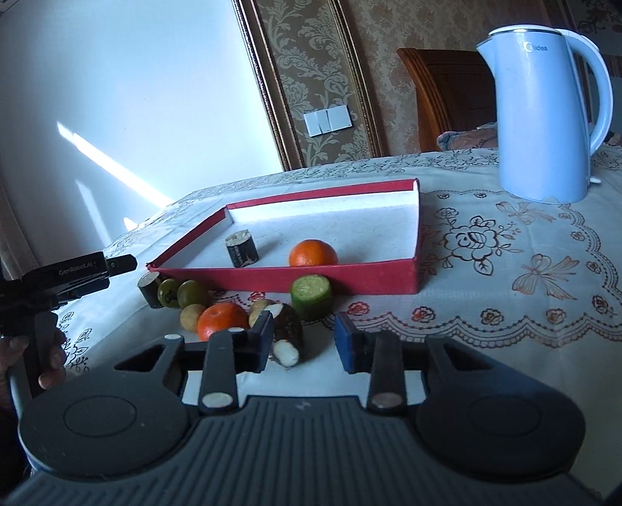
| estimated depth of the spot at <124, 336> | 27 centimeters. |
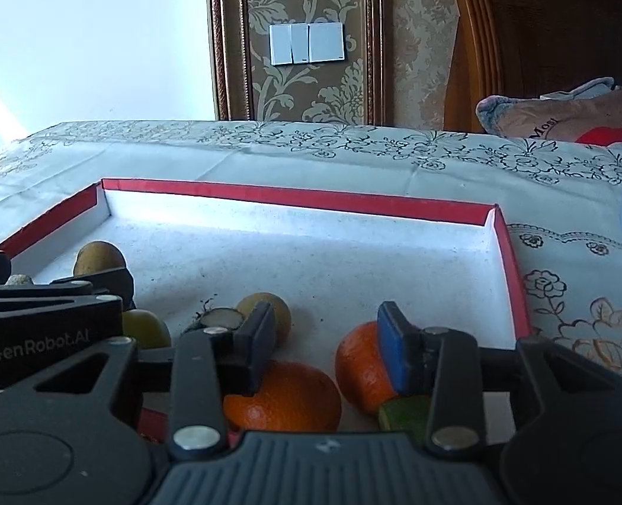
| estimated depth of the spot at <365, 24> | 92 centimeters. |
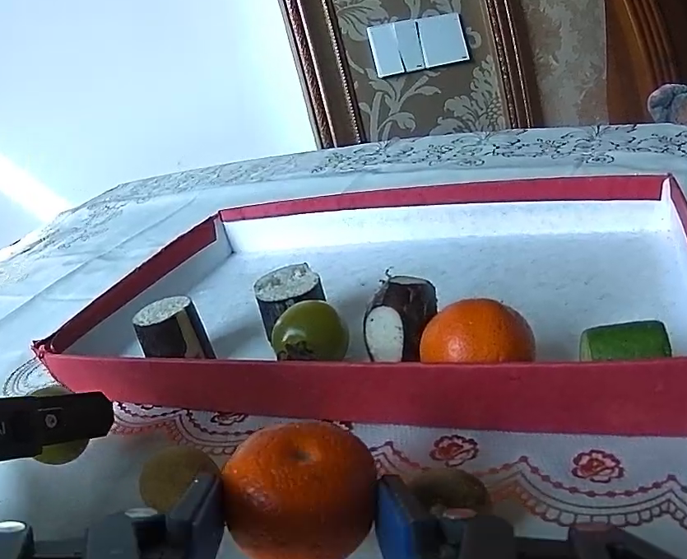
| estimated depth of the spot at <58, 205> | 100 centimeters. |
